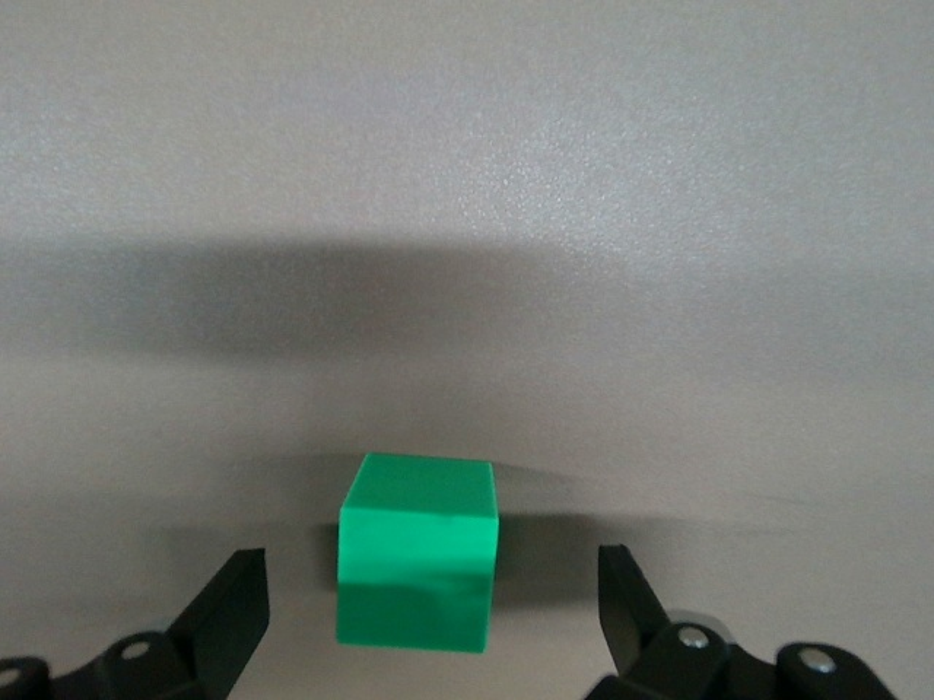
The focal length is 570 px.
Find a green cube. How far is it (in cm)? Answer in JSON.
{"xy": [415, 573], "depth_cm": 12.3}
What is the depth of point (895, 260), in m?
0.142
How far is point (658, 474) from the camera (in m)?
0.153
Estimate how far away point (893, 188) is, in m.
0.139
